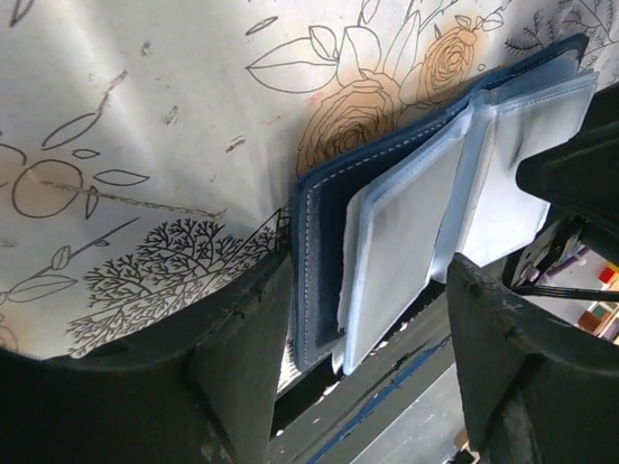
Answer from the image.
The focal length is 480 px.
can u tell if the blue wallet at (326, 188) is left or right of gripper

left

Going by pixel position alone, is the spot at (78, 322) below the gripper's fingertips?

yes

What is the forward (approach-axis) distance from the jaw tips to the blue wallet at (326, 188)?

approx. 0.8 centimetres

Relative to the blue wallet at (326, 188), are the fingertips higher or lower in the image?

lower

